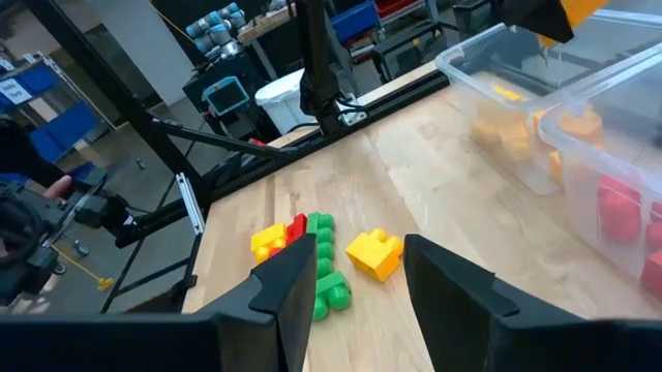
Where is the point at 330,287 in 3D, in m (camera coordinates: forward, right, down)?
(0.430, -0.002, 0.129)

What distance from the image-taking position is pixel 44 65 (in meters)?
3.466

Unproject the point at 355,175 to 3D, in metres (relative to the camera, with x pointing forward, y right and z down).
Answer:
(0.667, 0.046, -0.025)

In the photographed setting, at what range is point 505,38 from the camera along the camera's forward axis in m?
0.536

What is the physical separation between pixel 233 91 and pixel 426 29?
154.8 cm

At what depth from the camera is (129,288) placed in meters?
2.435

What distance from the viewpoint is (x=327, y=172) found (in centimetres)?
72.4

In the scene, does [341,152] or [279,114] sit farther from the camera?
[279,114]

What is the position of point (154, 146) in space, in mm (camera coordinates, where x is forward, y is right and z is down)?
(755, -403, -95)

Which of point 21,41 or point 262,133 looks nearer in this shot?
point 262,133

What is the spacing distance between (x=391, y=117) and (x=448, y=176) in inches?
11.46

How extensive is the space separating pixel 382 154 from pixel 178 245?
98.42 inches

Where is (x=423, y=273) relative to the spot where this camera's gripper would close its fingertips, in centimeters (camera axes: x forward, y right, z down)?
(-2.0, 1.4, 0.4)

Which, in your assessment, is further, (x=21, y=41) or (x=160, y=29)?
(x=160, y=29)

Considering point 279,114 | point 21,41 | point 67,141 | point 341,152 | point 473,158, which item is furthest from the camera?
point 21,41

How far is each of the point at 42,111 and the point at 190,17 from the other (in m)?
1.953

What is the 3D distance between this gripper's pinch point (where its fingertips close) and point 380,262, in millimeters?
333

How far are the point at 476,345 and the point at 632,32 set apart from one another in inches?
19.99

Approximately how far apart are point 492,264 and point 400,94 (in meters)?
0.539

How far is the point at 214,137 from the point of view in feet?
2.540

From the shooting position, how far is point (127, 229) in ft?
2.841

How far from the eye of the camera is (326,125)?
802mm

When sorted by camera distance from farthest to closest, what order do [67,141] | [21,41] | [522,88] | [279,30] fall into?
[21,41]
[67,141]
[279,30]
[522,88]

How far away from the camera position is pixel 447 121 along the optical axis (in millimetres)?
671

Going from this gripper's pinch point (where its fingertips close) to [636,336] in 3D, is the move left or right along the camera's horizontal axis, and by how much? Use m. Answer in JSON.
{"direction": "right", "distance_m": 0.022}

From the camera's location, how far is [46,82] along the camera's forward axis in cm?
346.7

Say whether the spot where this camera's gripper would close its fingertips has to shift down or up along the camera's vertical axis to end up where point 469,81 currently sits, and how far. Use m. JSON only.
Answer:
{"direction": "up", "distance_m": 0.163}
